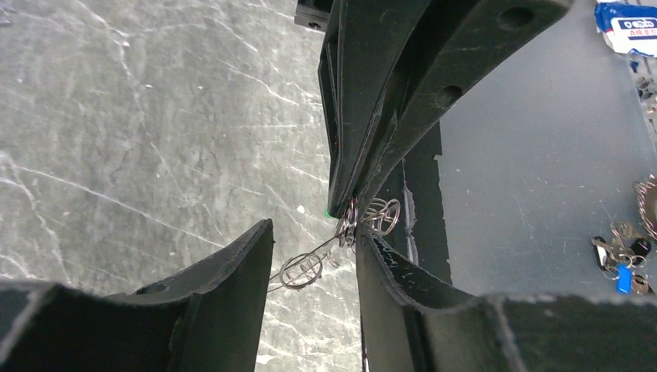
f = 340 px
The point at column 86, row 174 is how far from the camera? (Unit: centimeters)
40.0
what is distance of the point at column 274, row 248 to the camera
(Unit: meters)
0.408
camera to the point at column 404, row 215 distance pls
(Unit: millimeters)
442
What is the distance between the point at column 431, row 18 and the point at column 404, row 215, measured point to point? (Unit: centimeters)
36.3
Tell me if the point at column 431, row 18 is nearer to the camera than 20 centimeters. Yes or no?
Yes.
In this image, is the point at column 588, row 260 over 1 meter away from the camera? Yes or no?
No.
